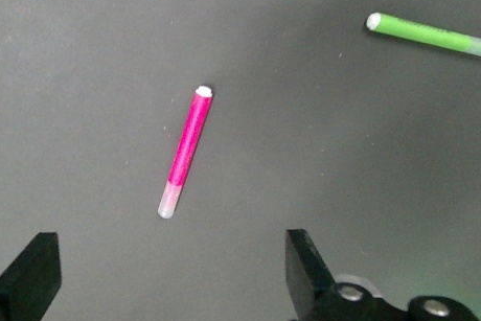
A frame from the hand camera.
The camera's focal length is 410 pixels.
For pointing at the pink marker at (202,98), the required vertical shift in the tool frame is up.
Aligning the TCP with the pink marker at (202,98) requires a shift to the right.
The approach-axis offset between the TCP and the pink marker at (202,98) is 20.1 cm.
